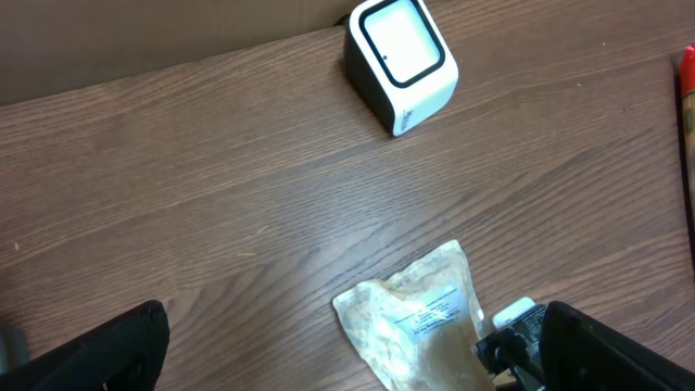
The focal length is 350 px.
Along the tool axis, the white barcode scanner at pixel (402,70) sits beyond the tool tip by 30.1 centimeters.
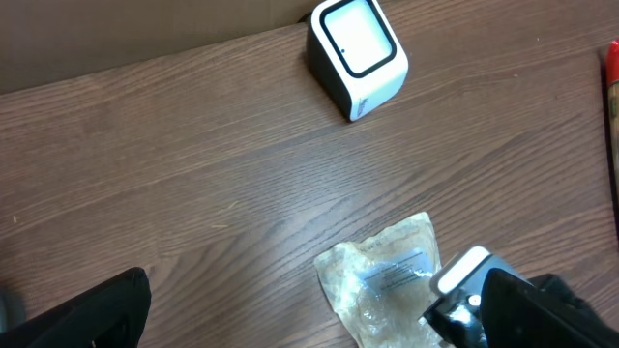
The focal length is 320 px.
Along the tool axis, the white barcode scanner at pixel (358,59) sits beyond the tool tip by 30.3 centimeters.
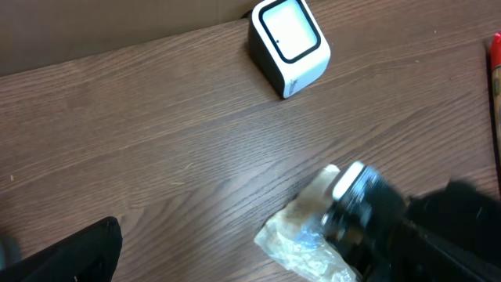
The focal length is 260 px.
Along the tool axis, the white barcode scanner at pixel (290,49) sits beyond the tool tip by 30.2 centimeters.
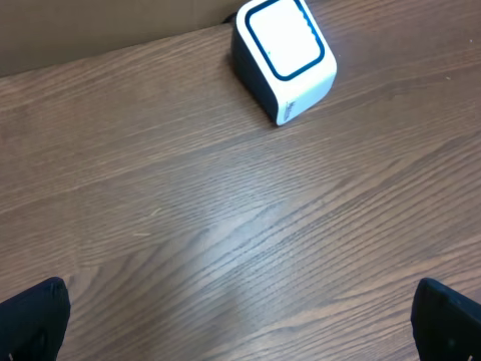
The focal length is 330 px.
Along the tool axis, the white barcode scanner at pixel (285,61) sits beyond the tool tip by 30.3 centimeters.
